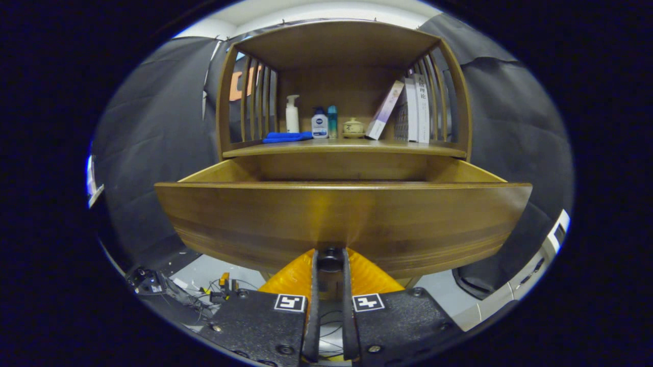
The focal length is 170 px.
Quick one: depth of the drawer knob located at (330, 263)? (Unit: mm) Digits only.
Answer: 123
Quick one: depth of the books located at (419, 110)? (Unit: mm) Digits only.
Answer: 396
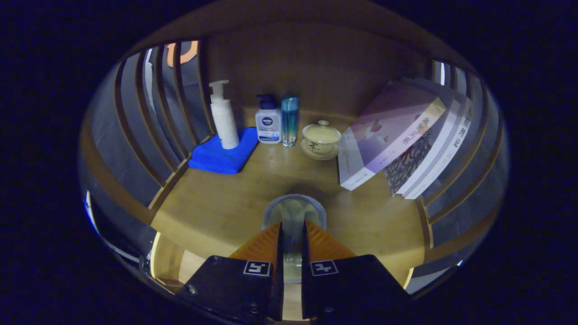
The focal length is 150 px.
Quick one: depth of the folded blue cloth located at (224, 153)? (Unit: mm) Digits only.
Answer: 303
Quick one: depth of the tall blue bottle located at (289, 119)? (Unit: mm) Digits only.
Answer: 293
